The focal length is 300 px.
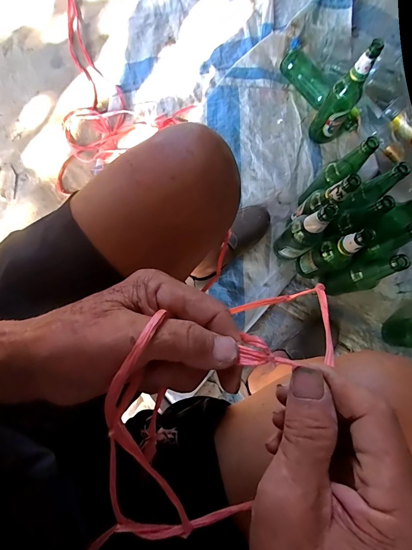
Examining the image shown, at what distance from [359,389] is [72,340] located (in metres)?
0.149

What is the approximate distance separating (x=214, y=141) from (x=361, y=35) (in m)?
1.070

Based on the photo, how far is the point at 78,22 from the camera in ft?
3.036

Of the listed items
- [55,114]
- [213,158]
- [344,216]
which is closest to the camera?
[213,158]

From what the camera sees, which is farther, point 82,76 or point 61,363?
point 82,76

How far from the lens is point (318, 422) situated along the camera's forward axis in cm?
15.4

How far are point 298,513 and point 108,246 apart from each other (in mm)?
201

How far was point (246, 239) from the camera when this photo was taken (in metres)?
0.741

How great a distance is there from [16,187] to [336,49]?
0.990m

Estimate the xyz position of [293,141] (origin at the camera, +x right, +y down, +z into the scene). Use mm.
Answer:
(246, -375, 851)

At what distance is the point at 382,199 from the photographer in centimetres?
54.4

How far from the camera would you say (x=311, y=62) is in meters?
0.892

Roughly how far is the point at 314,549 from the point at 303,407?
57mm

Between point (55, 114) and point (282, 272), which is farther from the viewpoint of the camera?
point (55, 114)

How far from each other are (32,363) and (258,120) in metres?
0.866

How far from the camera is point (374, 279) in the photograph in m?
0.595

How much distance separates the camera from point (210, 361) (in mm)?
168

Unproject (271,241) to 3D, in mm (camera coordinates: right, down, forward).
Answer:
(168, -87, 785)

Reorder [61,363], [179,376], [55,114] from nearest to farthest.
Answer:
1. [61,363]
2. [179,376]
3. [55,114]

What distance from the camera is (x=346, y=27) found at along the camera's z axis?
93.3cm

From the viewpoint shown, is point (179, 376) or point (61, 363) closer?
point (61, 363)

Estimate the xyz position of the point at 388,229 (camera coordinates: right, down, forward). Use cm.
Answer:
(38.6, -9.5, 64.2)

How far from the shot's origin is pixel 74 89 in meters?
0.870
